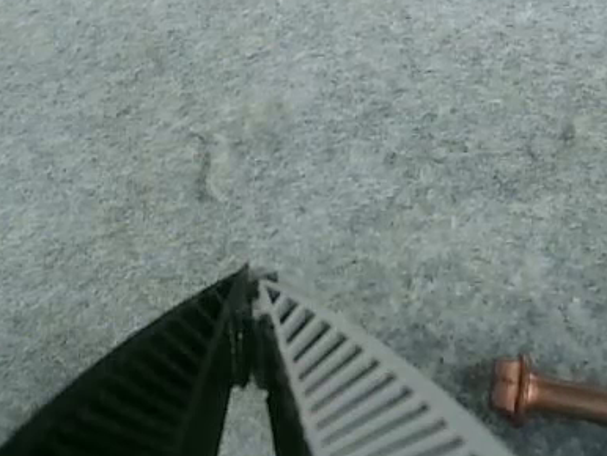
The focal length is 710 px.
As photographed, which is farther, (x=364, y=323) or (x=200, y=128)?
(x=200, y=128)

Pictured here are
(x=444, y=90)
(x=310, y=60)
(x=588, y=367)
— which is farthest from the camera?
(x=310, y=60)

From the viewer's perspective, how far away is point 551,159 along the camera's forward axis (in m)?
0.251

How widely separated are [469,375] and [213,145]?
13.6cm

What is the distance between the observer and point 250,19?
0.340 metres

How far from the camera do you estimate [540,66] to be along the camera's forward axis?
0.940 feet

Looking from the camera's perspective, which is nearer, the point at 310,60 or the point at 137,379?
the point at 137,379

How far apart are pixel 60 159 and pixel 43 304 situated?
73 mm

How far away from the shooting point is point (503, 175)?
24.9 cm

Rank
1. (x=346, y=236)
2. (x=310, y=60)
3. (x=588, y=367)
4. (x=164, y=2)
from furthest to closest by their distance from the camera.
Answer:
1. (x=164, y=2)
2. (x=310, y=60)
3. (x=346, y=236)
4. (x=588, y=367)

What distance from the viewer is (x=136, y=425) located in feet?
0.306

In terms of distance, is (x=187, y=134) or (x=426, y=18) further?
(x=426, y=18)

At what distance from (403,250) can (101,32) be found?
0.677 ft

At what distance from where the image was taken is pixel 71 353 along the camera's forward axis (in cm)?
22.4

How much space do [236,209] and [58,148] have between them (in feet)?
0.293

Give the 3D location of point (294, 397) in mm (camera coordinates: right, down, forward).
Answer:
(-1, 23, 101)

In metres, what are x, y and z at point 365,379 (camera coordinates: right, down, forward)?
(0.009, 0.022, 0.103)

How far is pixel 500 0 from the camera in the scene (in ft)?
1.055

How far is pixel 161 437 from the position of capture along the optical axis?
3.61 inches

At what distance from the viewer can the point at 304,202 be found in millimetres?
253

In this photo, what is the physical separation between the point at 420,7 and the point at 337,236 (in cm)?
14.4

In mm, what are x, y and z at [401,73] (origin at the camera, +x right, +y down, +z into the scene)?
(41, -65, 296)

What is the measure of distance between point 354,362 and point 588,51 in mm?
230
